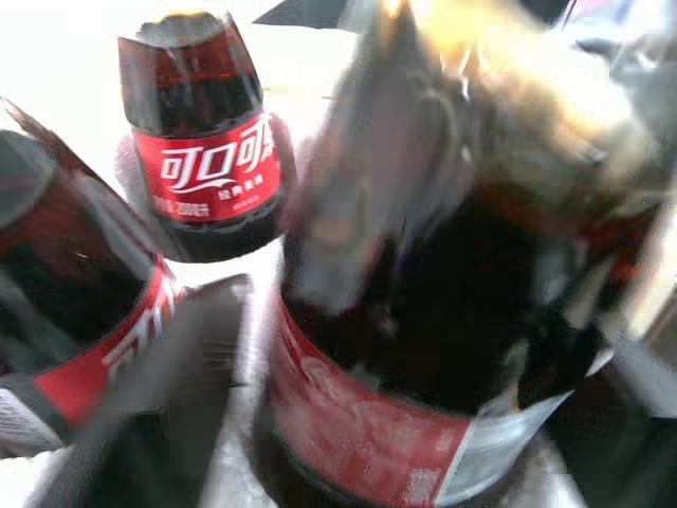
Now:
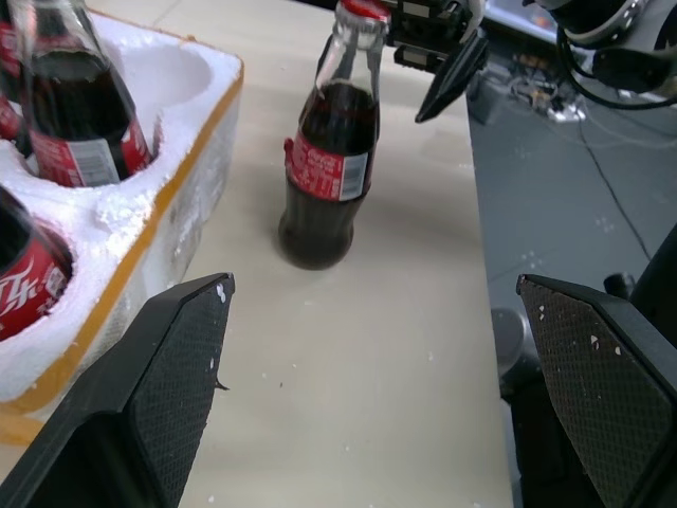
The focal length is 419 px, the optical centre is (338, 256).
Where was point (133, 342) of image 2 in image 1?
on the gripper
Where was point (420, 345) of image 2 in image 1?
out of view
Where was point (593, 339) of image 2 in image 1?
on the gripper
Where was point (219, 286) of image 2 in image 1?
on the gripper
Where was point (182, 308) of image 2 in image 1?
on the gripper
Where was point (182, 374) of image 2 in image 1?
on the gripper
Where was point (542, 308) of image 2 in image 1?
on the gripper
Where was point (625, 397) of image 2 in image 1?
on the gripper
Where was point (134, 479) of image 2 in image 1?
on the gripper
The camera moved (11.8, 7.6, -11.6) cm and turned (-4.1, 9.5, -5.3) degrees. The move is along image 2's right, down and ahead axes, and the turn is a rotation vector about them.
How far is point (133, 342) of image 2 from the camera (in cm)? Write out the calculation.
Match in image 1: it moves with the camera, so can't triangulate
Estimated depth: about 6.6 cm
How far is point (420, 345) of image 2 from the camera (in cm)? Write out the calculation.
Match in image 1: out of view, so can't triangulate
Estimated depth: about 27.5 cm
